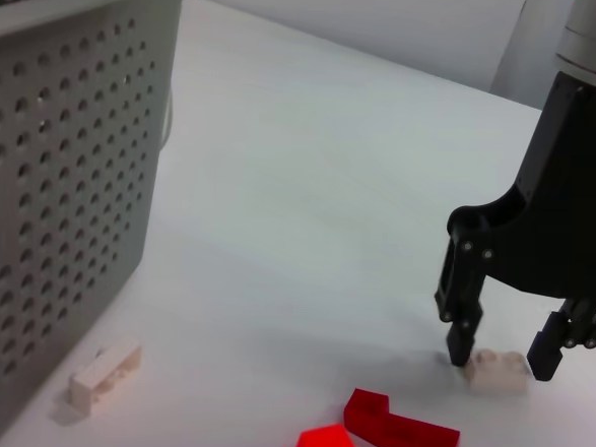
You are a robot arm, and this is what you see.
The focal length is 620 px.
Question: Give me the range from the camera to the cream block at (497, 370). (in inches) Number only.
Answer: 12.4

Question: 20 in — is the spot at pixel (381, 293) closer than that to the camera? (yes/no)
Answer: Yes

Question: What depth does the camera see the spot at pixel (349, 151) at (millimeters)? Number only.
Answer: 517

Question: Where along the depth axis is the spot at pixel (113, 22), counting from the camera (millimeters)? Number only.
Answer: 201

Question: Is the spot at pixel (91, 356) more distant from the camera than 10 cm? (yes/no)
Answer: Yes

